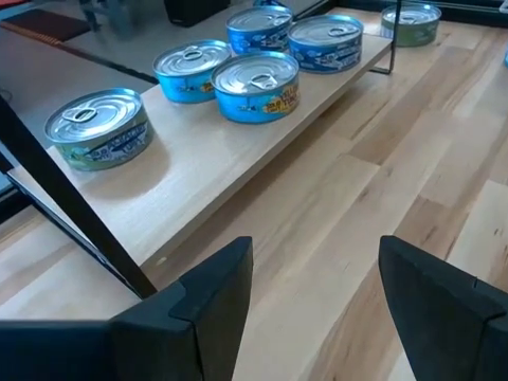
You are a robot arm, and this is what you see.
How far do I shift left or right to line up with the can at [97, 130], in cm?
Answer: left 17.2
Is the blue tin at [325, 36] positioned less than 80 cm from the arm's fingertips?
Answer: Yes
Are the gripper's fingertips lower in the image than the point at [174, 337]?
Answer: No
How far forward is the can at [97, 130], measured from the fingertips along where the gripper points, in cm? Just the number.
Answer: 19.1
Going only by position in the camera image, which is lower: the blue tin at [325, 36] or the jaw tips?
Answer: The jaw tips
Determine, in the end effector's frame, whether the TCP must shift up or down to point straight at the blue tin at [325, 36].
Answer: up
